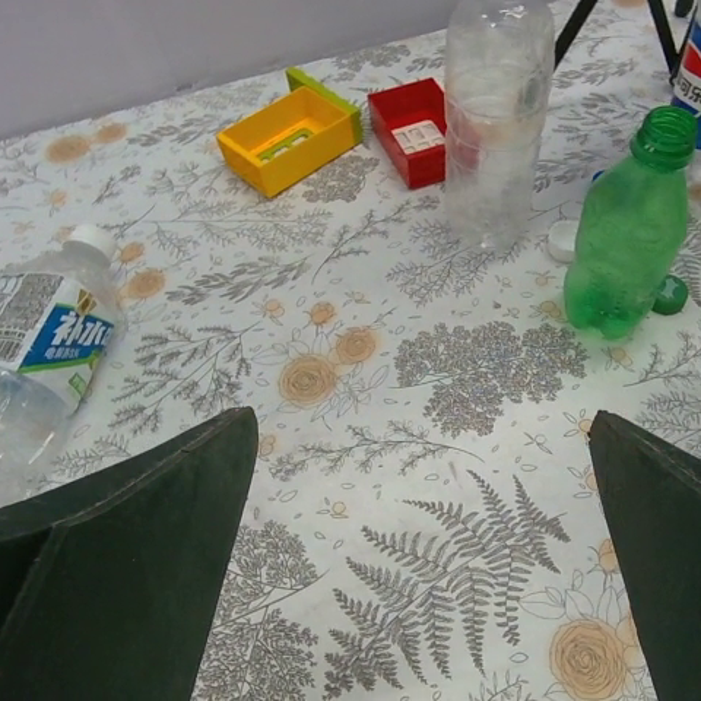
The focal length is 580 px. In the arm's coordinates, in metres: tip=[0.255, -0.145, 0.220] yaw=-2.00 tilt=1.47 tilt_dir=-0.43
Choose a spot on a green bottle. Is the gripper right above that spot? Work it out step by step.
Green bottle: pixel (634, 219)
Going straight down, the gripper lands at: (428, 591)
Gap right in the image ≈ 0.110 m
Gap up in the image ≈ 0.165 m
Image right, in the arm's axes = (cos(yaw), sin(yaw)) = (cos(-2.00), sin(-2.00)) = (-0.416, -0.909)
Image up, in the arm's axes = (-sin(yaw), cos(yaw)) = (0.909, -0.416)
Move = gap right · image right + gap up · image up = 0.110 · (-0.416, -0.909) + 0.165 · (0.909, -0.416) = (0.104, -0.169) m
Target = tip + move = (0.255, -0.145) + (0.104, -0.169) = (0.359, -0.314) m
Length of the move = √(0.104² + (-0.169)²) = 0.198 m
Lined up (within 0.02 m)? 0.198 ≥ 0.02, so no
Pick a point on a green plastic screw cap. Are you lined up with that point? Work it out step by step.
Green plastic screw cap: pixel (676, 303)
Going straight down, the gripper lands at: (428, 591)
Gap right in the image ≈ 0.175 m
Gap up in the image ≈ 0.190 m
Image right, in the arm's axes = (cos(yaw), sin(yaw)) = (cos(-2.00), sin(-2.00)) = (-0.416, -0.909)
Image up, in the arm's axes = (-sin(yaw), cos(yaw)) = (0.909, -0.416)
Move = gap right · image right + gap up · image up = 0.175 · (-0.416, -0.909) + 0.190 · (0.909, -0.416) = (0.100, -0.238) m
Target = tip + move = (0.255, -0.145) + (0.100, -0.238) = (0.355, -0.383) m
Length of the move = √(0.100² + (-0.238)²) = 0.258 m
Lined up (within 0.02 m)? 0.258 ≥ 0.02, so no
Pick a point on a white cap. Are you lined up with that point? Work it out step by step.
White cap: pixel (88, 234)
Going straight down, the gripper lands at: (428, 591)
Gap right in the image ≈ -0.242 m
Gap up in the image ≈ 0.227 m
Image right, in the arm's axes = (cos(yaw), sin(yaw)) = (cos(-2.00), sin(-2.00)) = (-0.416, -0.909)
Image up, in the arm's axes = (-sin(yaw), cos(yaw)) = (0.909, -0.416)
Move = gap right · image right + gap up · image up = -0.242 · (-0.416, -0.909) + 0.227 · (0.909, -0.416) = (0.307, 0.126) m
Target = tip + move = (0.255, -0.145) + (0.307, 0.126) = (0.562, -0.019) m
Length of the move = √(0.307² + 0.126²) = 0.332 m
Lined up (within 0.02 m)? 0.332 ≥ 0.02, so no
